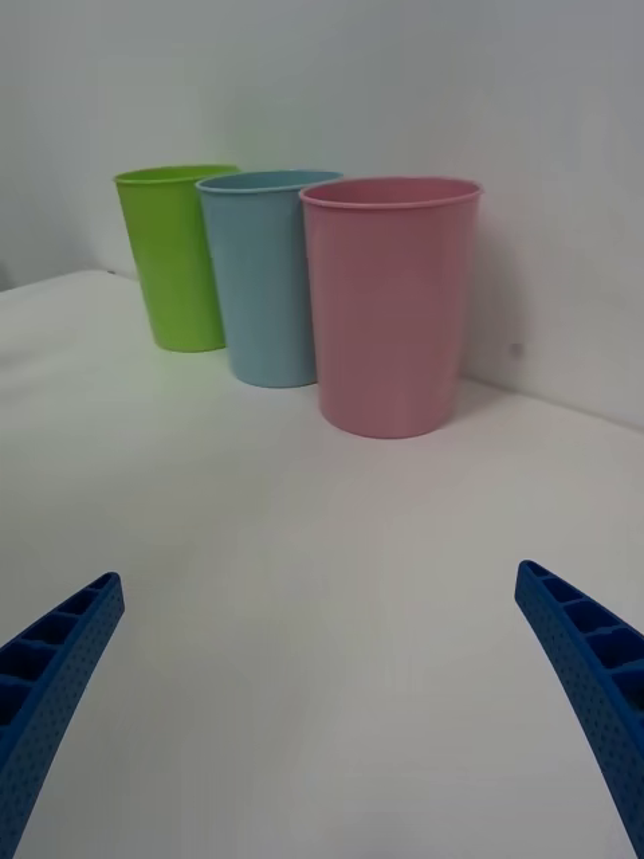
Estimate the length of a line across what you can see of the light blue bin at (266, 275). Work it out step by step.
True size: about 26.4 cm
Edge pixels: (269, 172), (269, 387)
Size in pixels = 387 - 172 = 215 px
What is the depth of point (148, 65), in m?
0.764
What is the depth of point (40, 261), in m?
1.324
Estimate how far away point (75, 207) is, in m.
1.087
